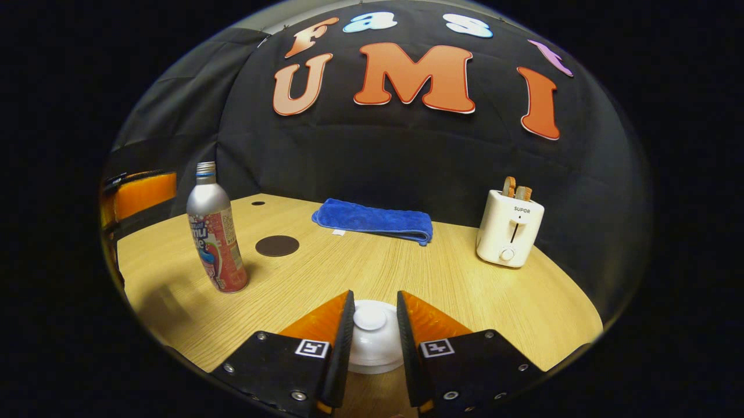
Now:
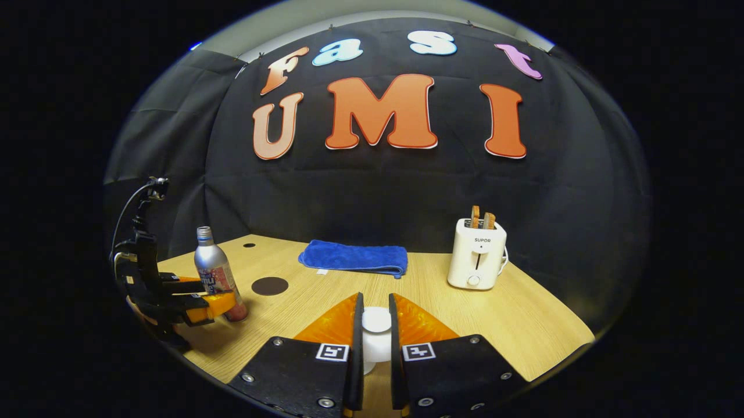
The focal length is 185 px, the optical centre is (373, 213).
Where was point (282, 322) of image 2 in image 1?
[288, 291]
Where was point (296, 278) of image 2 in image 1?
[308, 238]
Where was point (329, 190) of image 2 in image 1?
[353, 147]
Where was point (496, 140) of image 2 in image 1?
[532, 118]
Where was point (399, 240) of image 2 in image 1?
[423, 205]
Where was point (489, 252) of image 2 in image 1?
[527, 224]
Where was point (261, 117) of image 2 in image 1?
[284, 76]
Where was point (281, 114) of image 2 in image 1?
[306, 72]
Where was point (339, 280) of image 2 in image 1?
[358, 242]
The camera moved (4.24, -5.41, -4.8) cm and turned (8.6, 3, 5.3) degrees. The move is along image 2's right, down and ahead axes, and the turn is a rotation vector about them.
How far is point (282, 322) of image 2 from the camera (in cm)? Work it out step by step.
Match in image 1: (288, 291)
Lens distortion: too large to triangulate
Depth ~ 26.2 cm
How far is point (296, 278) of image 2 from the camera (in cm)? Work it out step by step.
Match in image 1: (308, 238)
Lens distortion: too large to triangulate
Depth ~ 44.4 cm
